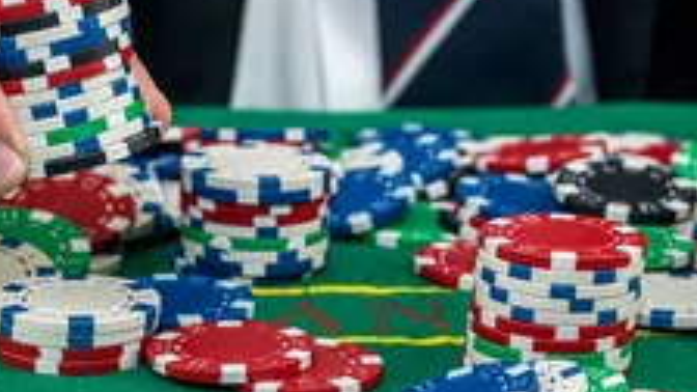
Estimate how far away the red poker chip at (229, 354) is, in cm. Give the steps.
Edges: (145, 354), (313, 354)
True size ≈ 4.0 cm
Size in the image = 313 − 145 = 168 px
Focal length ≈ 2720 px
Depth = focal length × true size ÷ size in the image = 2720 × 4.0 ÷ 168 = 64.8 cm
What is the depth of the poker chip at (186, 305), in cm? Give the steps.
Edges: (132, 279), (255, 313)
True size ≈ 3.3 cm
Size in the image = √((255 − 132)² + (313 − 279)²) = 128 px
Depth = focal length × true size ÷ size in the image = 2720 × 3.3 ÷ 128 = 70.1 cm
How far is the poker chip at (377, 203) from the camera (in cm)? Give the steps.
Edges: (330, 201), (414, 201)
True size ≈ 2.5 cm
Size in the image = 414 − 330 = 84 px
Depth = focal length × true size ÷ size in the image = 2720 × 2.5 ÷ 84 = 81.0 cm
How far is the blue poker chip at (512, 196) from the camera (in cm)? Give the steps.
Edges: (454, 198), (554, 193)
True size ≈ 3.0 cm
Size in the image = √((554 − 454)² + (198 − 193)²) = 100 px
Depth = focal length × true size ÷ size in the image = 2720 × 3.0 ÷ 100 = 81.6 cm
